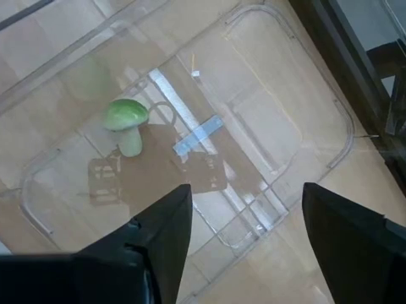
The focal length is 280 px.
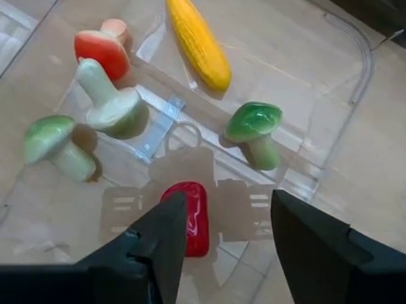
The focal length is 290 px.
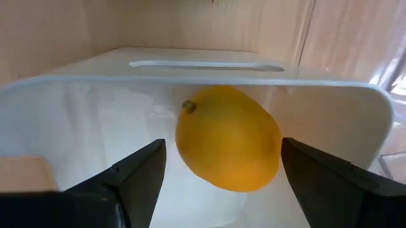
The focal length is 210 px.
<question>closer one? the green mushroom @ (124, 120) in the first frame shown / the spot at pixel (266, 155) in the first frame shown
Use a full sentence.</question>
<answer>Of the spot at pixel (266, 155) in the first frame shown and the green mushroom @ (124, 120) in the first frame shown, the one nearer the lens is the green mushroom @ (124, 120) in the first frame shown.</answer>
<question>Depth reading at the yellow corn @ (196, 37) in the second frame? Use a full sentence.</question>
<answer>The yellow corn @ (196, 37) in the second frame sits 0.151 m from the camera.</answer>
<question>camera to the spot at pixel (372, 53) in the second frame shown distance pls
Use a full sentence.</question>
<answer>From the lens, the spot at pixel (372, 53) in the second frame shown is about 0.175 m away.</answer>
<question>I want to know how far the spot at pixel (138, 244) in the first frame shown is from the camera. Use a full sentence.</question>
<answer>The photo places the spot at pixel (138, 244) in the first frame shown at a depth of 0.063 m.</answer>
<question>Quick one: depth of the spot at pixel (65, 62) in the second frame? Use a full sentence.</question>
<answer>The spot at pixel (65, 62) in the second frame lies at roughly 0.163 m from the camera.</answer>
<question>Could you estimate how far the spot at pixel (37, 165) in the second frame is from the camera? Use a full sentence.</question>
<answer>The camera sees the spot at pixel (37, 165) in the second frame at a depth of 0.158 m.</answer>
